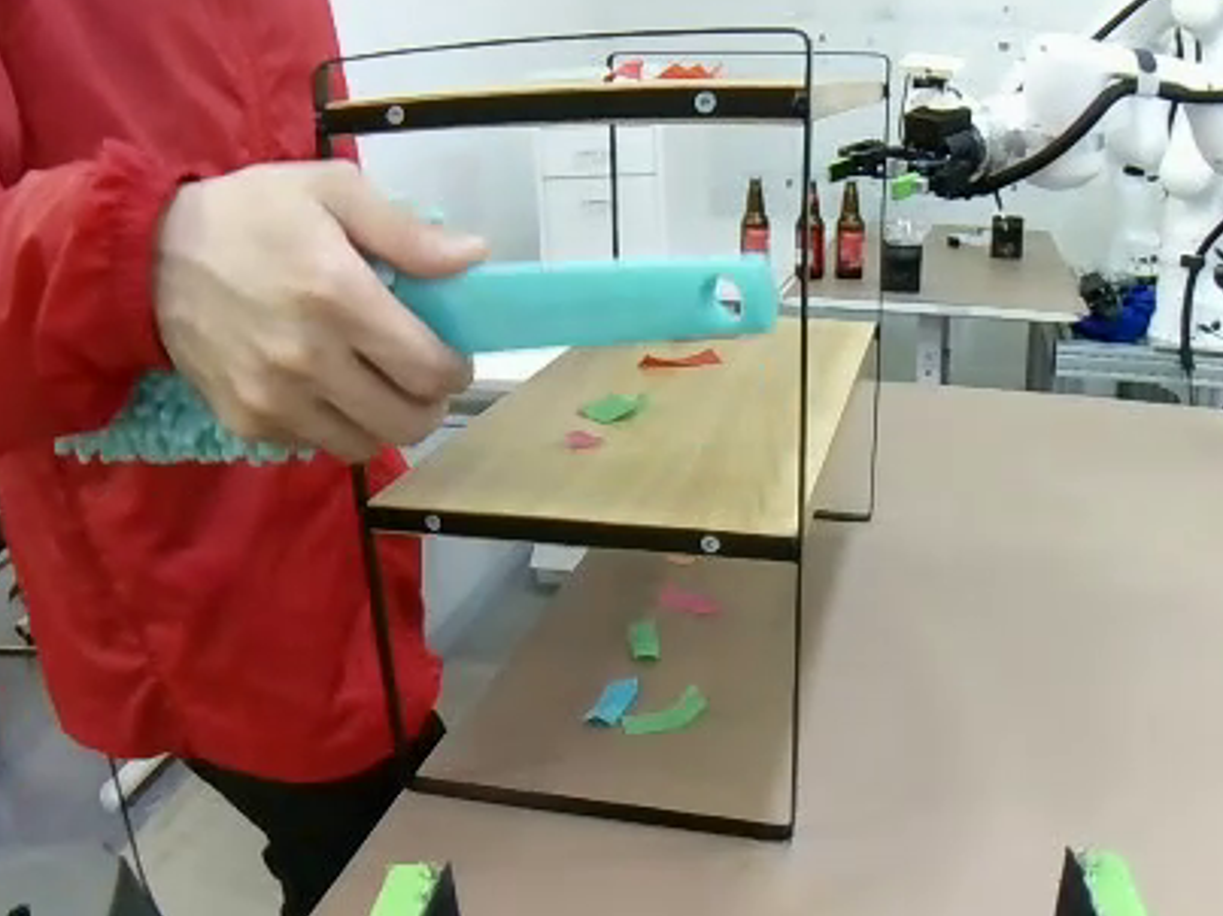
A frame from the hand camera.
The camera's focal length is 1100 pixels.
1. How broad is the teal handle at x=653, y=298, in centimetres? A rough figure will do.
3 centimetres.
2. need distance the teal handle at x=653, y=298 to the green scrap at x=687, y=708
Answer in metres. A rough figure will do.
0.33 metres.
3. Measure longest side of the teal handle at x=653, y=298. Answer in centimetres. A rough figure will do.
12 centimetres.
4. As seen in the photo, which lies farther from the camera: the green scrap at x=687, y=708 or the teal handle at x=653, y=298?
The green scrap.
